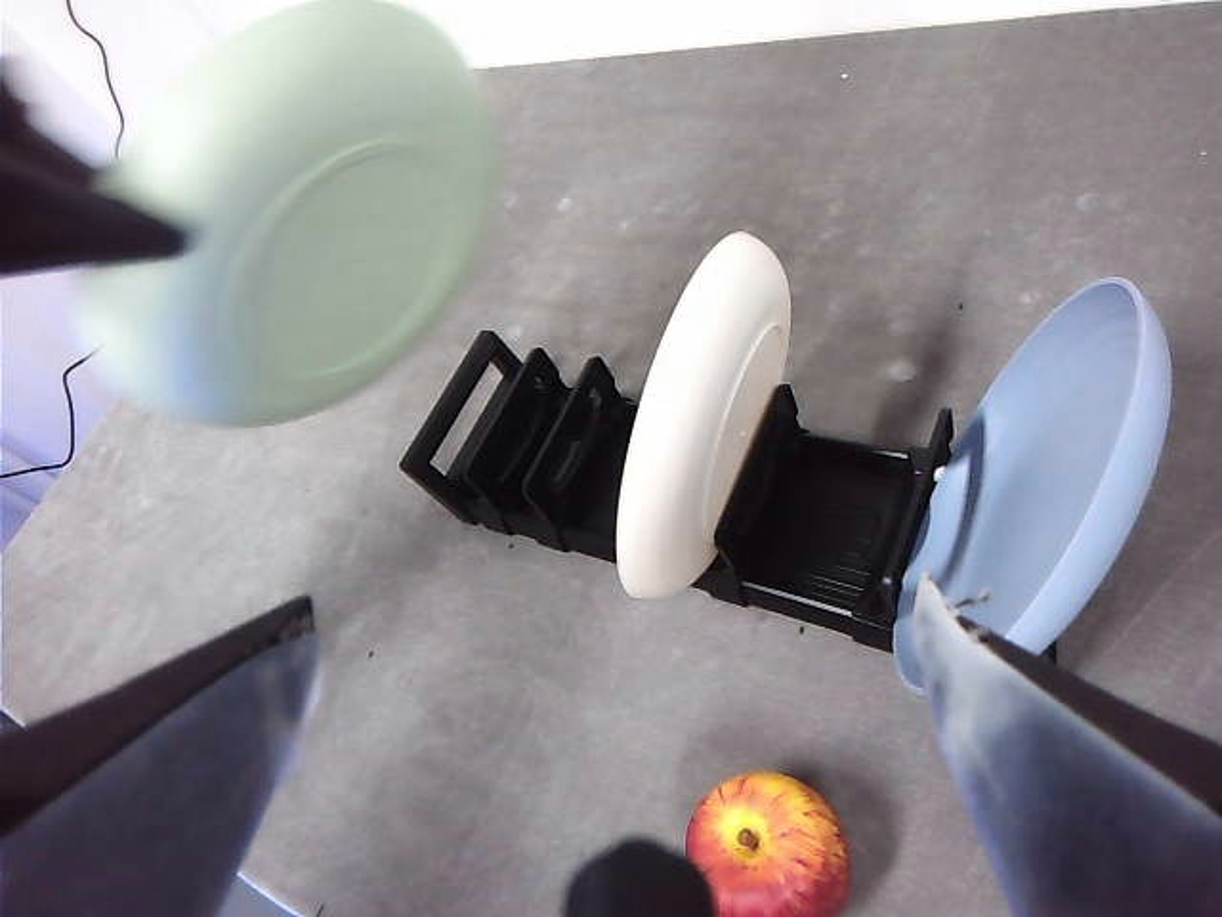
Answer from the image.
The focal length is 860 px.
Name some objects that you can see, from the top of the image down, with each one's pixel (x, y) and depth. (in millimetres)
- white plate: [716, 365], 377 mm
- black dish rack: [812, 530], 513 mm
- red apple: [764, 843], 382 mm

